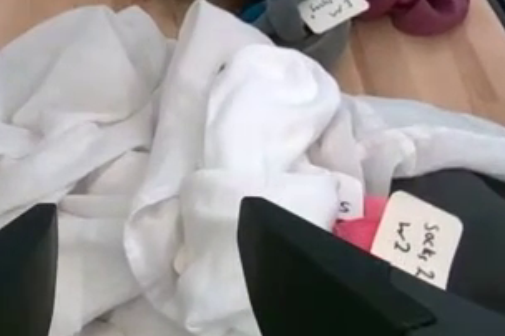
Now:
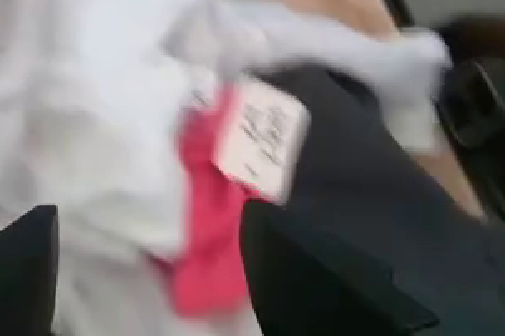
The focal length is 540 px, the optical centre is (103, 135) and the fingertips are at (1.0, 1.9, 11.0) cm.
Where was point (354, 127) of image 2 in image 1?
out of view
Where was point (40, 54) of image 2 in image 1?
[187, 158]
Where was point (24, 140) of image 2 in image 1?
[173, 243]
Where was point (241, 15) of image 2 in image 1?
[386, 122]
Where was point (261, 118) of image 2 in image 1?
[413, 230]
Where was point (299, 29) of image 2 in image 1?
[450, 137]
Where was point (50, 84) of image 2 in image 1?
[197, 189]
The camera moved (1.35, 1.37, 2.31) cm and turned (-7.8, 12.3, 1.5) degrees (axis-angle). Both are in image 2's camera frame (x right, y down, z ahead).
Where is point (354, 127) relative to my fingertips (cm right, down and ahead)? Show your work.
Match in image 1: out of view, so can't triangulate
Depth ~ 29.5 cm
Right of the camera = (x - centre x) * depth / focal length = (354 - 103) * 29.5 / 540 = 13.7 cm
Down from the camera = (y - centre y) * depth / focal length = (127 - 135) * 29.5 / 540 = -0.4 cm
Offset = (right, down, depth) - fingertips = (13.7, -0.4, 29.5) - (1.0, 1.9, 11.0) = (12.7, -2.3, 18.5) cm
If I closed now, would that point be between the fingertips? no
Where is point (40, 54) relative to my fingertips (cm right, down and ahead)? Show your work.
Match in image 1: (187, 158)
Lens distortion: small
Corrected for the turn = (187, 158) rotated by (7.8, -12.3, -1.5) degrees = (70, 84)
Disparity in x = 70 - 40 = 30 px
Pixels from centre = 70 - 103 = -33 px
Depth = (focal length * move right - pixels from centre * move ahead) / disparity = (540 * 1.35 - (-33) * 2.31) / 30 = (729 - (-76.23)) / 30 = 805.23 / 30 = 26.8 cm
Right of the camera = (x - centre x) * depth / focal length = (40 - 103) * 26.8 / 540 = -3.1 cm
Down from the camera = (y - centre y) * depth / focal length = (54 - 135) * 26.8 / 540 = -4.0 cm
Offset = (right, down, depth) - fingertips = (-3.1, -4.0, 26.8) - (1.0, 1.9, 11.0) = (-4.1, -5.9, 15.8) cm
If I closed now, would that point be between the fingertips? no
